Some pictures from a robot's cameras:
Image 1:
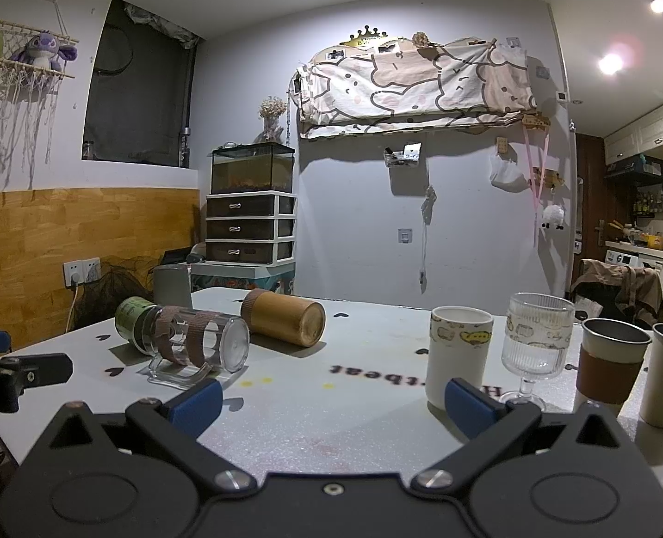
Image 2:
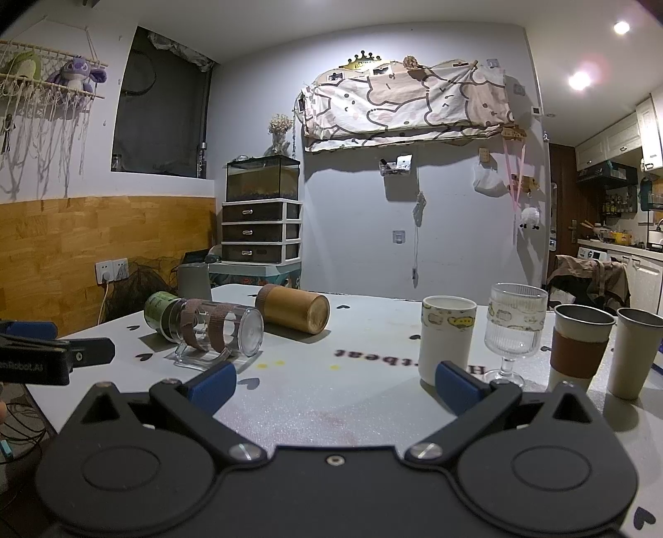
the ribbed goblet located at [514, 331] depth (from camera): 11.7 inches
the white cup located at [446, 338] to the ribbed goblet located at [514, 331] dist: 3.1 inches
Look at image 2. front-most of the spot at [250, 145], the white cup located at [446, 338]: The white cup located at [446, 338]
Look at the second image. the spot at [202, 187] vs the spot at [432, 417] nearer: The spot at [432, 417]
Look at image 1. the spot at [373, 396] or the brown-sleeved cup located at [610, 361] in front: The brown-sleeved cup located at [610, 361]
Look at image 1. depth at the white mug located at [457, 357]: 11.9 inches
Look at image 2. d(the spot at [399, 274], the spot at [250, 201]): 28.8 inches
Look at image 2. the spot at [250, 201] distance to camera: 50.5 inches
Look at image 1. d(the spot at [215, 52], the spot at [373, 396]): 74.0 inches
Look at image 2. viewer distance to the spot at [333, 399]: 12.8 inches
